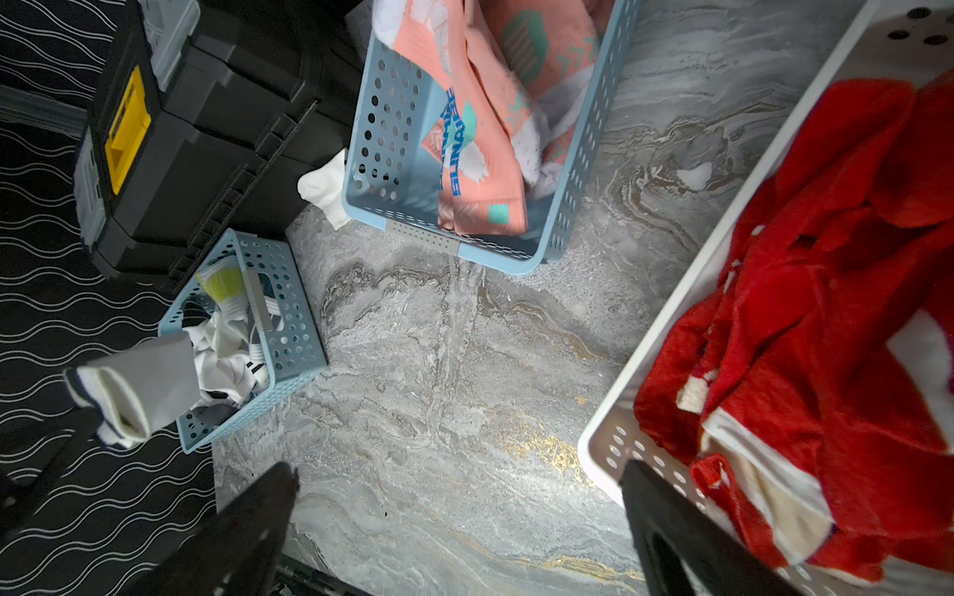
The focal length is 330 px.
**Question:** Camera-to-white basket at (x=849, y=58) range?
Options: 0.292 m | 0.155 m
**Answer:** 0.155 m

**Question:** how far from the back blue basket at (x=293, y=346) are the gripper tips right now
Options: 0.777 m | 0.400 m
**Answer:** 0.400 m

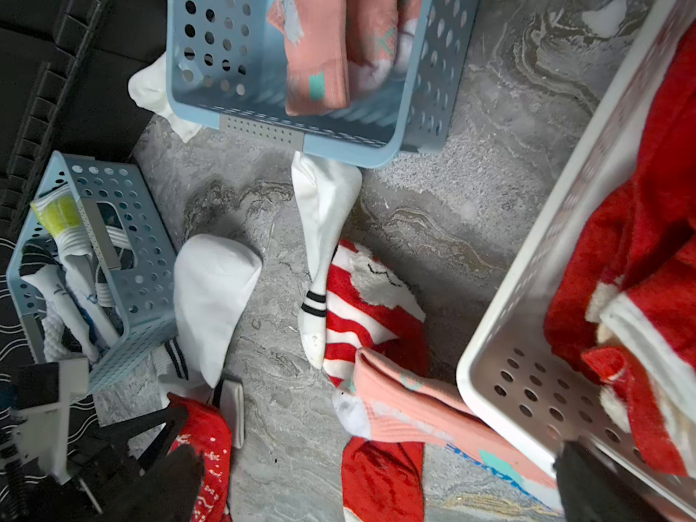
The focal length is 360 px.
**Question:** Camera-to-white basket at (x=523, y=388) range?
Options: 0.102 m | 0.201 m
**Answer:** 0.201 m

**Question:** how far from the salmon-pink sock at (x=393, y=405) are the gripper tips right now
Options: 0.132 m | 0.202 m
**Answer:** 0.132 m

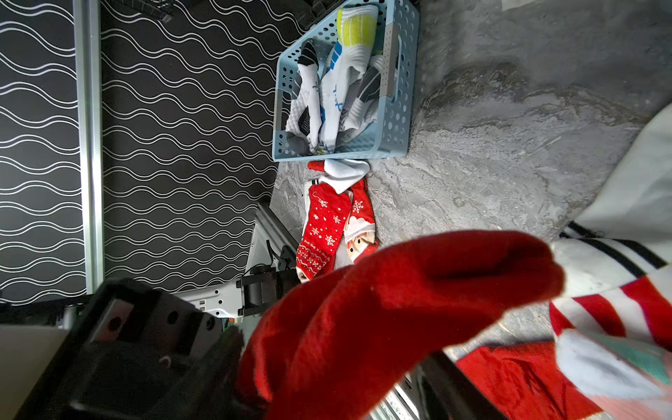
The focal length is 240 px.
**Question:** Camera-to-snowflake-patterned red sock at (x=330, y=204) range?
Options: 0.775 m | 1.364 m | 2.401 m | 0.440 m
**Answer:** 0.440 m

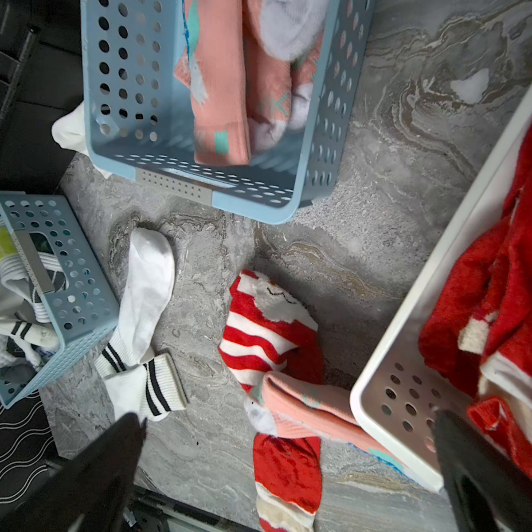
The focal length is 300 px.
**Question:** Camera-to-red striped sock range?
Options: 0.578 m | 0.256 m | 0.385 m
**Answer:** 0.256 m

